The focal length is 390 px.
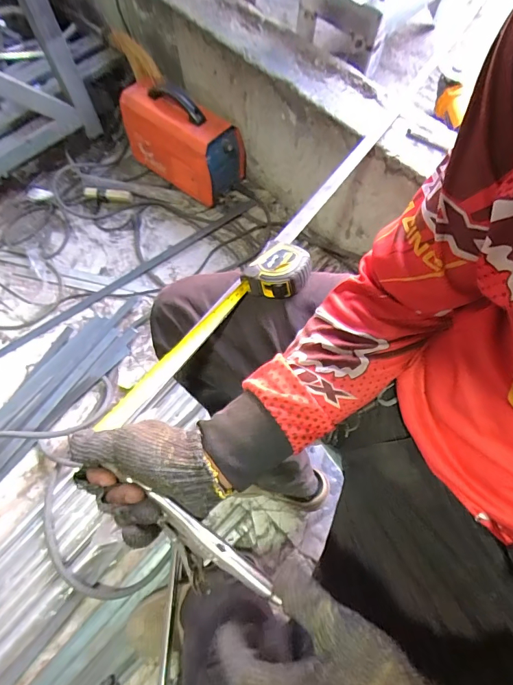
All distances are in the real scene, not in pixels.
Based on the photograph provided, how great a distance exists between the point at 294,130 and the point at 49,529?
3.304 feet

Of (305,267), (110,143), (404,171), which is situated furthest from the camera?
(110,143)

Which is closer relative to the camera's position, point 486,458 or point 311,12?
point 486,458

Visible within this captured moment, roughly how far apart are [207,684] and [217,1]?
4.296 ft

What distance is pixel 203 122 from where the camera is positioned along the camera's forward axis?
98.0 cm

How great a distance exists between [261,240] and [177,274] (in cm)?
25.1

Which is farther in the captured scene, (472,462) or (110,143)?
(110,143)

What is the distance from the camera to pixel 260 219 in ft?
3.65

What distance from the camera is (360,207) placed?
872mm

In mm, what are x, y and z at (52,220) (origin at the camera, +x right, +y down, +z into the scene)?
(-587, -351, 1113)

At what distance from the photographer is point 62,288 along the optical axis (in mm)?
1041

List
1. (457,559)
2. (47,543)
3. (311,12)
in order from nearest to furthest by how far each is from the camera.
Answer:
1. (457,559)
2. (47,543)
3. (311,12)

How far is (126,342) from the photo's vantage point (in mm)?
974

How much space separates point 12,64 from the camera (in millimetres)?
1132

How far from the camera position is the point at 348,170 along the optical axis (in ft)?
2.07

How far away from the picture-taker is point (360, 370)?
338 mm

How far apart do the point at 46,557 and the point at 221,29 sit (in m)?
1.20

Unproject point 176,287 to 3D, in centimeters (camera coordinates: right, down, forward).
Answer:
(-10.8, -7.5, 52.7)

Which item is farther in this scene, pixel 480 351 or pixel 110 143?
pixel 110 143

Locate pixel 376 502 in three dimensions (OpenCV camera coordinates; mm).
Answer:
(113, 150, 370)

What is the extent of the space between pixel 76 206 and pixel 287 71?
678 millimetres

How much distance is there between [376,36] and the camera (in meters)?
0.84

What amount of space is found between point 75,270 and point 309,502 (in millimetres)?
837
